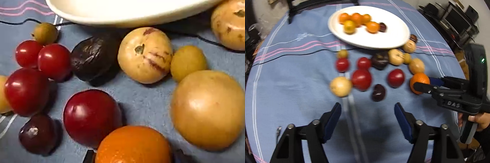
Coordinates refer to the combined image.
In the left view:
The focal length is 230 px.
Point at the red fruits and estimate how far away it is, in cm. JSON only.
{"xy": [91, 117], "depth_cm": 13.8}
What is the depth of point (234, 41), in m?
0.14
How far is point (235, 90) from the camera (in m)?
0.12
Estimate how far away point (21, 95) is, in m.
0.17
